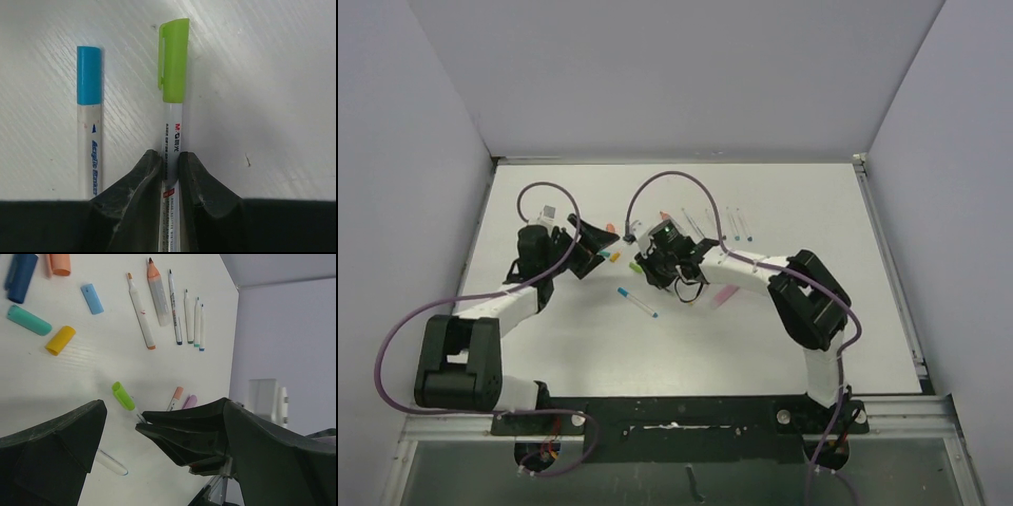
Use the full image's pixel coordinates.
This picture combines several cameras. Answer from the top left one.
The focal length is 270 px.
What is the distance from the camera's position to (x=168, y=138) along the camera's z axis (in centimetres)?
14.0

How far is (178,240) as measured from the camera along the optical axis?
0.523ft

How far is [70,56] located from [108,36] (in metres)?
0.024

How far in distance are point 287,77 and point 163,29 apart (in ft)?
0.230

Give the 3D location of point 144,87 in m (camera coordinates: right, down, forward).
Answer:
(-0.012, -0.021, 0.147)

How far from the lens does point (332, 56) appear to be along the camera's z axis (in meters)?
0.137

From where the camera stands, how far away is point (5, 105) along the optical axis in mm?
154

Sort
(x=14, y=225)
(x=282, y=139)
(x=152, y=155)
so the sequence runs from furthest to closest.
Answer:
(x=282, y=139), (x=152, y=155), (x=14, y=225)

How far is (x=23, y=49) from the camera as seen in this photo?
0.482 ft

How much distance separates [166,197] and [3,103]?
107 millimetres

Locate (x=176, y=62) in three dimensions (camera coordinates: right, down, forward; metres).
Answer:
(0.004, -0.031, 0.131)

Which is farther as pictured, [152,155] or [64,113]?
[64,113]

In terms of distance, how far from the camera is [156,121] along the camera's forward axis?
5.95 inches

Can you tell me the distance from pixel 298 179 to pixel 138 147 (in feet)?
0.310

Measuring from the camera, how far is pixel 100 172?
0.521ft

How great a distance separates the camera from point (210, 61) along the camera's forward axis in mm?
142

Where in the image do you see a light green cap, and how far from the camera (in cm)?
(174,53), 13.0 cm

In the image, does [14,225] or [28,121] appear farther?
[28,121]

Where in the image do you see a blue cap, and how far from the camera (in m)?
[89,74], 0.140 m
